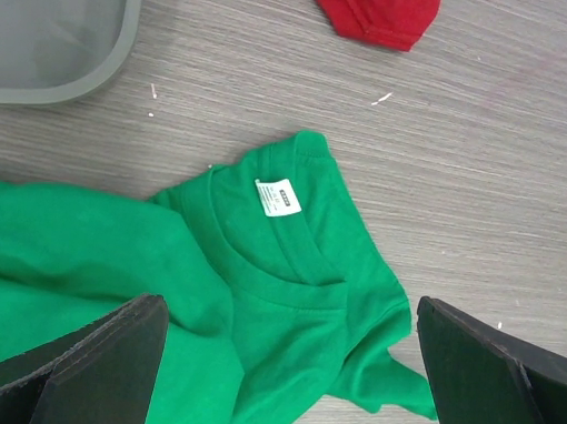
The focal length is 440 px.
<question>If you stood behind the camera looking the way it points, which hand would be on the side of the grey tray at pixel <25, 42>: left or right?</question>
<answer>left</answer>
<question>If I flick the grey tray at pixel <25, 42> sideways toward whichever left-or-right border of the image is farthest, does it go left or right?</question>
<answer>right</answer>
